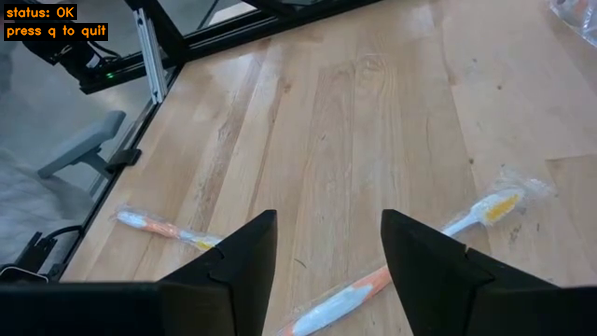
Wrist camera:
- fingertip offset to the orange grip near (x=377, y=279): right 4 centimeters, down 9 centimeters and forward 7 centimeters
